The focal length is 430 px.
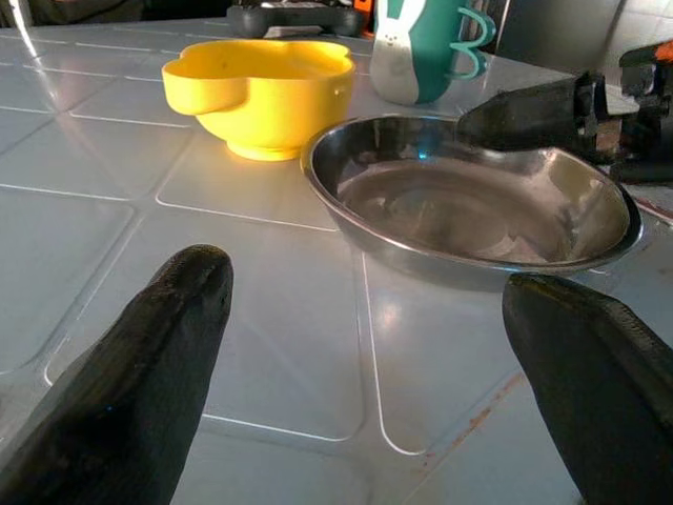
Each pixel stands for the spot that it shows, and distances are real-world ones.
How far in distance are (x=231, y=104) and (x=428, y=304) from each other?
0.479 ft

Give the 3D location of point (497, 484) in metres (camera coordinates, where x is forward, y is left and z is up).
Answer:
(0.116, -0.043, -0.063)

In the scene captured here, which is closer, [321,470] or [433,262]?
[321,470]

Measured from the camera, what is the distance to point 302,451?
11.9 centimetres

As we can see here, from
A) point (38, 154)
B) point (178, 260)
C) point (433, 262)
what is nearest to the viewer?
point (178, 260)

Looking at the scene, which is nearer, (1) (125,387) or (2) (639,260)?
(1) (125,387)

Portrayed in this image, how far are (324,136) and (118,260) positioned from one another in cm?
12.1

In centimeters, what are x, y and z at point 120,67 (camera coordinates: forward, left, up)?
(42.8, 22.0, 18.5)

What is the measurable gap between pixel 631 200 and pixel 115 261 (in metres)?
0.237

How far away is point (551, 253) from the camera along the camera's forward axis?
0.209 metres

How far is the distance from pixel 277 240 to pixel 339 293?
0.046 meters

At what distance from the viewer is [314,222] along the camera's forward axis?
0.710ft

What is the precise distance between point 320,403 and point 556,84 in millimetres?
162

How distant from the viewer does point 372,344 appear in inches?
6.07

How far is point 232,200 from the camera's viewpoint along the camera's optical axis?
0.230m

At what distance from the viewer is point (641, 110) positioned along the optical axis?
17.9cm

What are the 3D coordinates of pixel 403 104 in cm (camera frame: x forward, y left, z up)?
(39.2, -5.8, 13.5)

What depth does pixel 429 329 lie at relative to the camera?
162 millimetres

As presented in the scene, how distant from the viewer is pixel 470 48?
0.350 m

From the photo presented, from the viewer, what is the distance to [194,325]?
76mm

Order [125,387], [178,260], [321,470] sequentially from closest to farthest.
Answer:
[125,387]
[178,260]
[321,470]

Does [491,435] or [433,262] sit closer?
[491,435]

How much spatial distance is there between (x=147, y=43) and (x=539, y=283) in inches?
22.67
